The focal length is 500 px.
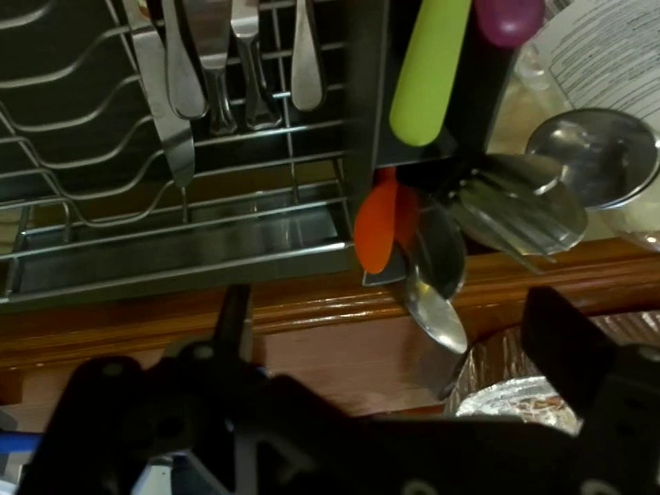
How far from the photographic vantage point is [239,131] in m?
0.347

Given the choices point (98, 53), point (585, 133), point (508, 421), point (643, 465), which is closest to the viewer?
point (643, 465)

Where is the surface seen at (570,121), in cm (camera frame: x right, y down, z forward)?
(9.2, -4.9, 20.2)

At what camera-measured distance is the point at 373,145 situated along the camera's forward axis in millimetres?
226

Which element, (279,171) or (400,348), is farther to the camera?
(400,348)

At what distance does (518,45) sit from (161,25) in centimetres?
18.6

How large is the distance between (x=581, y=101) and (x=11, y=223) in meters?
0.398

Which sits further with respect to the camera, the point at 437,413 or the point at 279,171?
the point at 437,413

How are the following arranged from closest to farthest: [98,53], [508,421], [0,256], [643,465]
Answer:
[643,465]
[508,421]
[98,53]
[0,256]

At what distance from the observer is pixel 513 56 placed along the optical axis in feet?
0.658

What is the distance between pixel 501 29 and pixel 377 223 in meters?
0.090

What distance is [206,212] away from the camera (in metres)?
0.382

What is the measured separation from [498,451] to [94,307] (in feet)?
1.087

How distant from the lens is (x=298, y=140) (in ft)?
1.199

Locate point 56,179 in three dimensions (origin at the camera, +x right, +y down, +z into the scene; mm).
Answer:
(-184, -46, 325)

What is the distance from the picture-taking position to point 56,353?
347 millimetres

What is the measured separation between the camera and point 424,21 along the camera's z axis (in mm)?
181

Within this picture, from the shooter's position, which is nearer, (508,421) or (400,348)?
(508,421)

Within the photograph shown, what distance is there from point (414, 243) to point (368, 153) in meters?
0.058

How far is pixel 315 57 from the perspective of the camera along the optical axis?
0.989ft

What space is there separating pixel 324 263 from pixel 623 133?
224mm

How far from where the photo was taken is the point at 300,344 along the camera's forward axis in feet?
1.300

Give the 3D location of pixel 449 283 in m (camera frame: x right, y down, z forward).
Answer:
(0.045, 0.014, 0.193)
